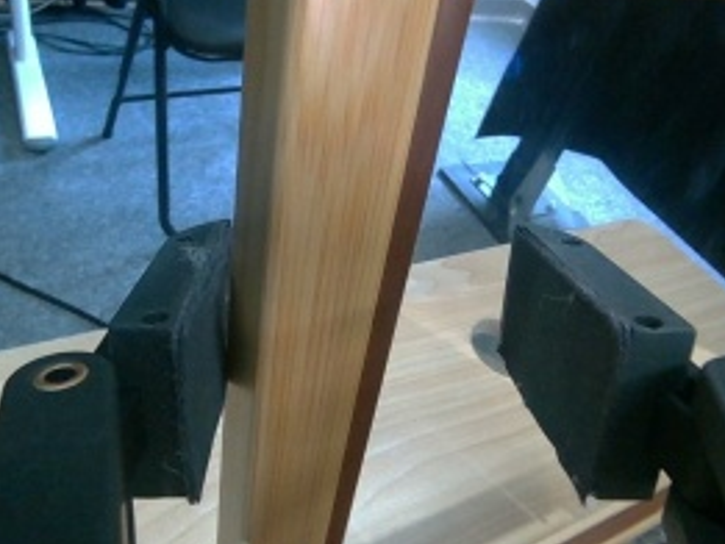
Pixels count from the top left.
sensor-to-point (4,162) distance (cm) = 121.0
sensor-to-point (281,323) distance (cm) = 8.3
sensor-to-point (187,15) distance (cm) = 96.6
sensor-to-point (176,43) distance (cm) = 96.2
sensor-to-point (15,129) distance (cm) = 128.8
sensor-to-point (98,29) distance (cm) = 166.5
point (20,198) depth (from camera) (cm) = 115.9
